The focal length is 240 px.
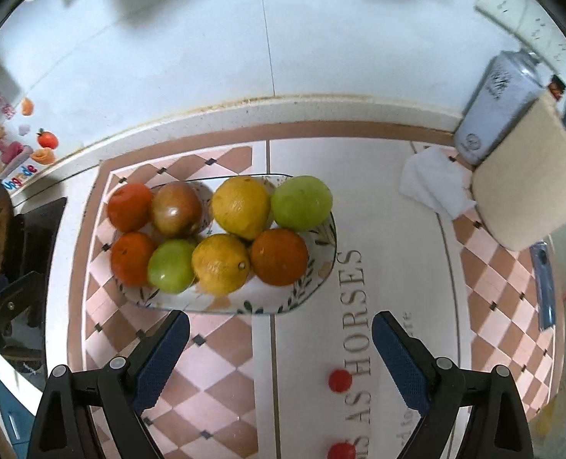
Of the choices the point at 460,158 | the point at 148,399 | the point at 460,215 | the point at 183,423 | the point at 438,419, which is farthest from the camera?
the point at 460,158

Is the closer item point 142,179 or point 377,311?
point 377,311

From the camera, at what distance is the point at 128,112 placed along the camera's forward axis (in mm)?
291

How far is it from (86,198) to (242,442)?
467 millimetres

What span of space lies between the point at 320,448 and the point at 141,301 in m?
0.267

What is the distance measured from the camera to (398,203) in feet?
0.938

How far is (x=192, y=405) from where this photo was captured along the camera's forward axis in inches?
7.96

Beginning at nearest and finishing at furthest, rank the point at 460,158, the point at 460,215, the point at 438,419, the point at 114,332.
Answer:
the point at 438,419 < the point at 114,332 < the point at 460,215 < the point at 460,158

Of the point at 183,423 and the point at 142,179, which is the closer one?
the point at 183,423

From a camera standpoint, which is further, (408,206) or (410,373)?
(408,206)

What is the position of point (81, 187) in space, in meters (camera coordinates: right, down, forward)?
(-0.404, -0.095, 0.345)

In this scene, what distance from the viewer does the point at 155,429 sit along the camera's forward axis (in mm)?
185

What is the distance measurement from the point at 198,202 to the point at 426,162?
318 millimetres

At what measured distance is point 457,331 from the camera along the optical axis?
8.49 inches

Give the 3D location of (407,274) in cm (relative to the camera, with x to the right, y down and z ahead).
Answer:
(14.7, 5.1, 25.0)

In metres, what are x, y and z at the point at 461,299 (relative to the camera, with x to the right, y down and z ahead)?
(0.229, 0.084, 0.231)

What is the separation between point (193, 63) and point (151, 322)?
33.9cm

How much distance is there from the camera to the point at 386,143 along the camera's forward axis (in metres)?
0.327

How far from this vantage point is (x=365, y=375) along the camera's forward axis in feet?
0.686

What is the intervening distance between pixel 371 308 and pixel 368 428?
14.6 cm

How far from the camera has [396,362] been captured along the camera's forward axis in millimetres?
79

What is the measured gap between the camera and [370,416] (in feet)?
0.617

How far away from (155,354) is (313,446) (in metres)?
0.234
